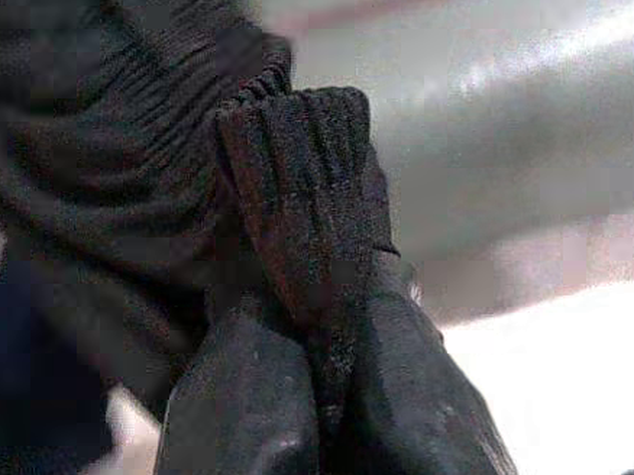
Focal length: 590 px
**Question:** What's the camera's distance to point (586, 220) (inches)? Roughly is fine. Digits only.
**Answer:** 34

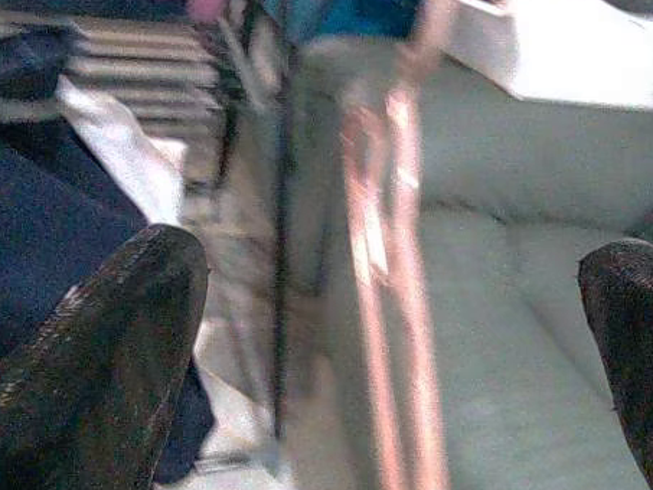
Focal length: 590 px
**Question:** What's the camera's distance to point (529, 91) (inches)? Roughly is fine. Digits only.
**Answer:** 32

